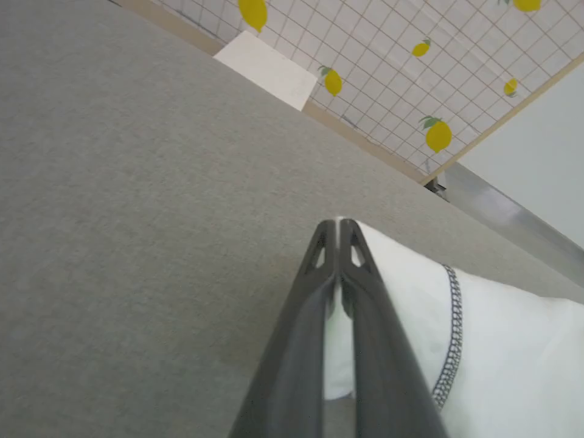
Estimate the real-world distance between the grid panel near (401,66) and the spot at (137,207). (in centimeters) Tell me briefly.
Roughly 72.4 centimeters in a straight line.
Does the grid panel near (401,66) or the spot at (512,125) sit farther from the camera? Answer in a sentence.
The spot at (512,125), it's more distant.
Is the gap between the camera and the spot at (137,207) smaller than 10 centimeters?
nope
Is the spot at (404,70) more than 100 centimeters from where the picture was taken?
nope
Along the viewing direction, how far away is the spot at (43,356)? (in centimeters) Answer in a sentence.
Its depth is about 15.7 centimeters.
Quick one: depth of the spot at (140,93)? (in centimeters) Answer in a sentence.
I'd say 26.3 centimeters.
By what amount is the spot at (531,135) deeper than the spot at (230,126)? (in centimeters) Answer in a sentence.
That's about 62.5 centimeters.
